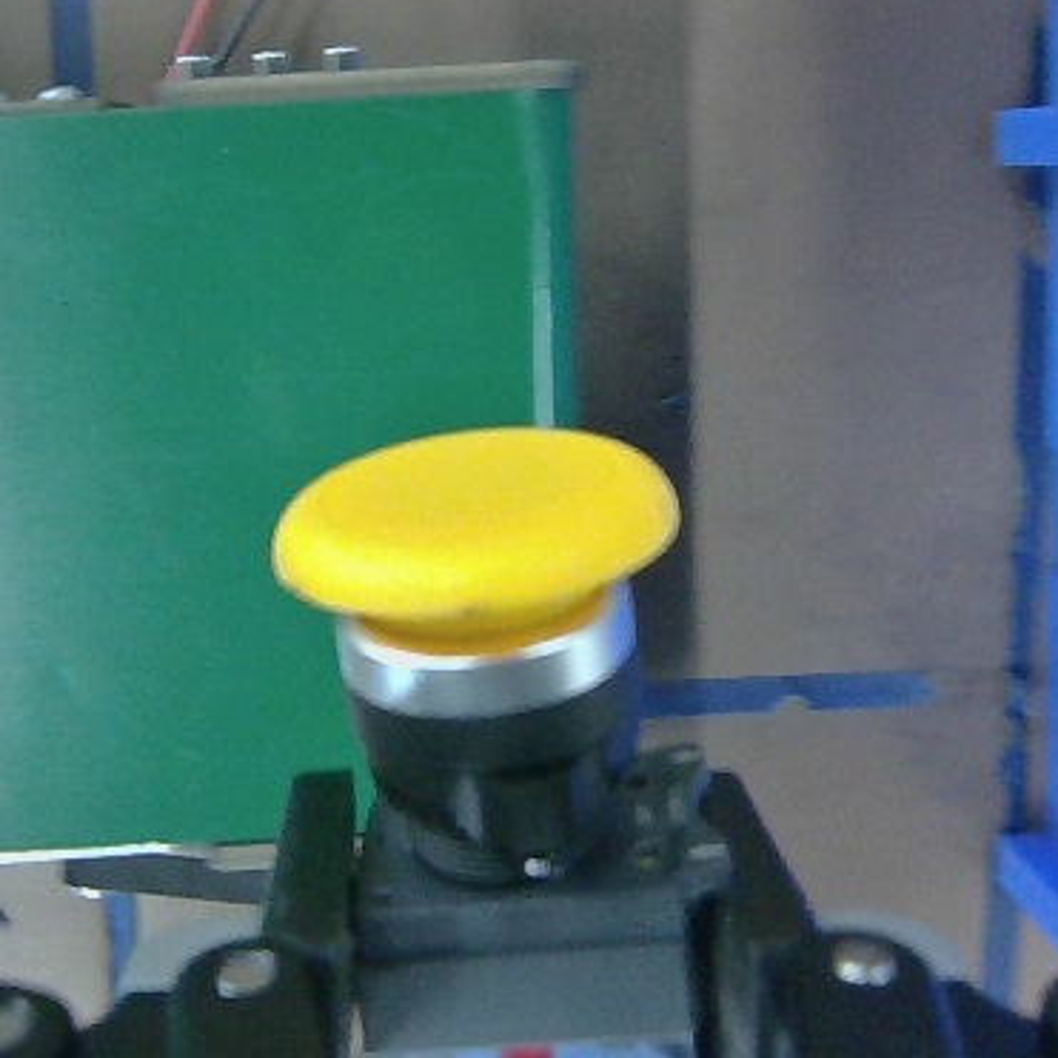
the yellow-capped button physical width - 4.5 centimetres
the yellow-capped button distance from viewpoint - 14.1 centimetres
